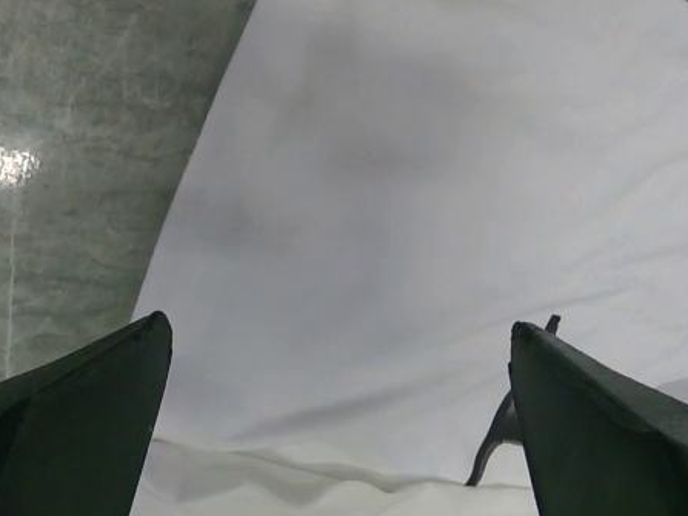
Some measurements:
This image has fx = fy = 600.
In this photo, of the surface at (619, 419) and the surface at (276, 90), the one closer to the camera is the surface at (619, 419).
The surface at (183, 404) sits 25.9 centimetres from the camera.
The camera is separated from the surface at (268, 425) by 27.9 centimetres.
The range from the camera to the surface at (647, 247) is 31.0 centimetres.
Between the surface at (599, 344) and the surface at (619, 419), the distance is 26.5 centimetres.
